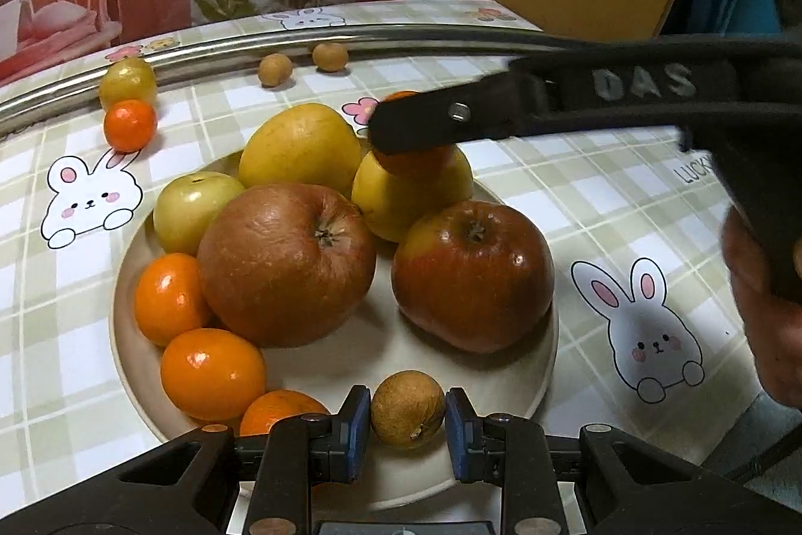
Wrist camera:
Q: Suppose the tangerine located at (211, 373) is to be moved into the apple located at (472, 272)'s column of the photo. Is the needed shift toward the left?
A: no
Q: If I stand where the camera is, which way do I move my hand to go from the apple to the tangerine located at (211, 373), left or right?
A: left
